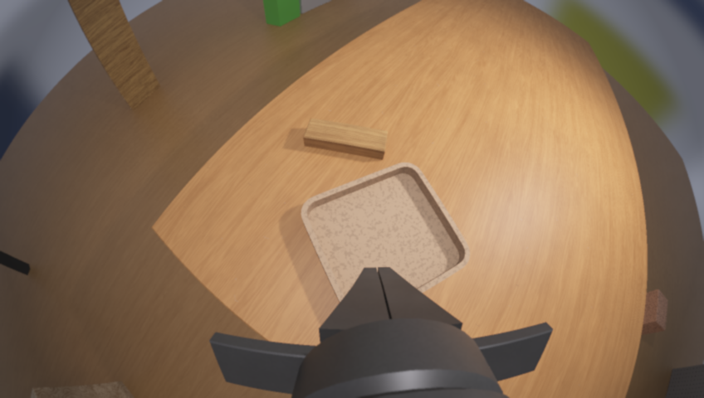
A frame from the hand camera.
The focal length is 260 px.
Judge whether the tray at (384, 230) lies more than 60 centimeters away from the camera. no
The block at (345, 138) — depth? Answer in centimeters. 30.8
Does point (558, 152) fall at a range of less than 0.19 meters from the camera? no
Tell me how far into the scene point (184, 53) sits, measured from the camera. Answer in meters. 1.479
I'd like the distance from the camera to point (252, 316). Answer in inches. 9.0
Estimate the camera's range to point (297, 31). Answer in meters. 1.582
